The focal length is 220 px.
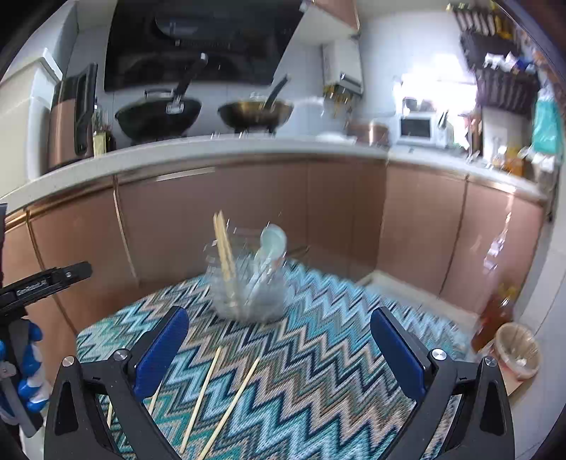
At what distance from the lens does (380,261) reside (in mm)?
1231

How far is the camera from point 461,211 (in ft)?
2.457

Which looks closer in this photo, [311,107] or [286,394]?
[286,394]

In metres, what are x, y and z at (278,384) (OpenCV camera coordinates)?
(-0.002, 0.199, 0.267)

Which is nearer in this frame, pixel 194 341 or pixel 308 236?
pixel 194 341

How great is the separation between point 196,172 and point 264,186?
20.8 cm

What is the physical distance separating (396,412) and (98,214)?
65.4cm

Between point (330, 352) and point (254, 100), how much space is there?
826 mm

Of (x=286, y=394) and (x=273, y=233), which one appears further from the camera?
(x=273, y=233)

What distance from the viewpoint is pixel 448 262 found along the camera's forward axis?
867 mm

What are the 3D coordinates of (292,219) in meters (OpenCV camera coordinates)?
(0.043, -0.087, 0.724)

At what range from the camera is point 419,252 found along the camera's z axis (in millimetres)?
998

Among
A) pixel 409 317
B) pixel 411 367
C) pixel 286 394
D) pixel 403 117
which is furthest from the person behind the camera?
pixel 403 117

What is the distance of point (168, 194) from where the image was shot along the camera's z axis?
454mm

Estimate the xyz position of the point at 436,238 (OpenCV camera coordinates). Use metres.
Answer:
(0.796, -0.040, 0.898)

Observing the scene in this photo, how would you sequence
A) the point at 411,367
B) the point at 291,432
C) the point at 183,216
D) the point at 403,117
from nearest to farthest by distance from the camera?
the point at 411,367 → the point at 291,432 → the point at 183,216 → the point at 403,117

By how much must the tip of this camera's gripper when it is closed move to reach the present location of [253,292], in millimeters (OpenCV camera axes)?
(-46, 42, 234)

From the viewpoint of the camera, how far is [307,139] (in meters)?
0.648

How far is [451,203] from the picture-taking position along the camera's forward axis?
2.569ft

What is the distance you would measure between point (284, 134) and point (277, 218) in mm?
833

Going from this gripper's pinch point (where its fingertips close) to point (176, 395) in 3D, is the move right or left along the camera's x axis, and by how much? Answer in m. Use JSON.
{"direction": "left", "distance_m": 0.151}

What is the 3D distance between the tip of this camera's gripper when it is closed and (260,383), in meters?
0.216

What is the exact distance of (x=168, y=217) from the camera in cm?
47.3

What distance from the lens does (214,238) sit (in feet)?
1.866

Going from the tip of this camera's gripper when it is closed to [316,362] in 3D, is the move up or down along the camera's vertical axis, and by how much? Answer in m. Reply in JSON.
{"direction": "down", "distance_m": 0.144}

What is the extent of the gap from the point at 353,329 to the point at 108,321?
51.5 cm

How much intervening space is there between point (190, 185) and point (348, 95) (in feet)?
5.192
